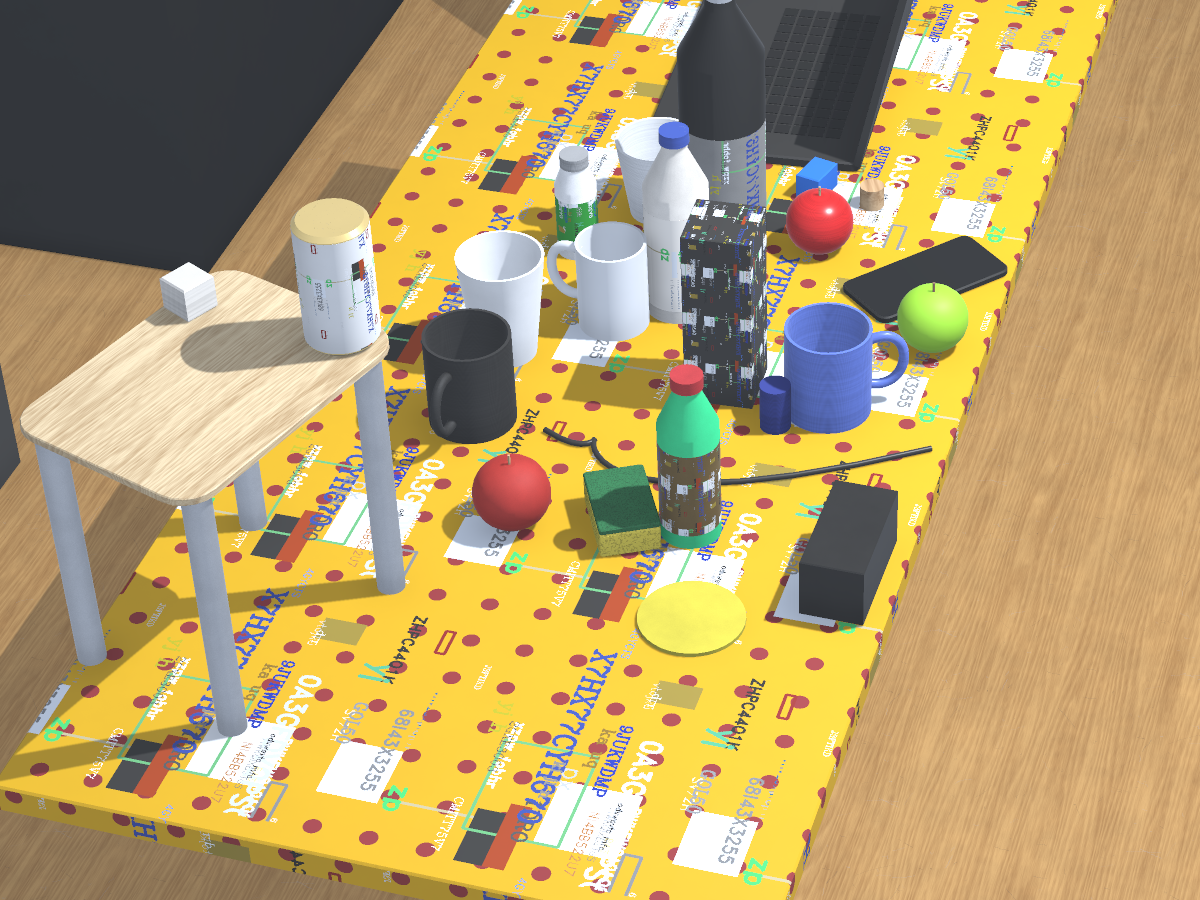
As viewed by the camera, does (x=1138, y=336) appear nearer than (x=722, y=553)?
No

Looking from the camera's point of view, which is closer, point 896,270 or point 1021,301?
point 896,270

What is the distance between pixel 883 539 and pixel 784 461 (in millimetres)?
195

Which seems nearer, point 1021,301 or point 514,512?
point 514,512

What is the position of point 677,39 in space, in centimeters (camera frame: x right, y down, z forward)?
(8.9, -47.3, 346.9)

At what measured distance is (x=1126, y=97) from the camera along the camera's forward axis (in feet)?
15.37

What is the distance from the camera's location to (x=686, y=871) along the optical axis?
2446mm

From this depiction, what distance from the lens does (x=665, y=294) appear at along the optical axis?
301.6 centimetres

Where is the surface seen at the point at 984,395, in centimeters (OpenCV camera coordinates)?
(52.4, -7.4, 410.7)

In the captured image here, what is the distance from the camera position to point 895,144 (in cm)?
327.7

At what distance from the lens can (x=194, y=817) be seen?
2.52m

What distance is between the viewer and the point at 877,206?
3.17 m

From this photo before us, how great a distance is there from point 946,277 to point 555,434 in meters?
0.46

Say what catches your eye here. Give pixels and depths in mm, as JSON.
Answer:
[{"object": "bottle", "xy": [574, 196], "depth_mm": 3080}, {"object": "mug", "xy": [834, 366], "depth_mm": 2836}]

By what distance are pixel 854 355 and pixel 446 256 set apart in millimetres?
518

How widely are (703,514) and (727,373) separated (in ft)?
0.69

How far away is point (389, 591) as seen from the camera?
107.32 inches

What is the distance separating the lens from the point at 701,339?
113.52 inches
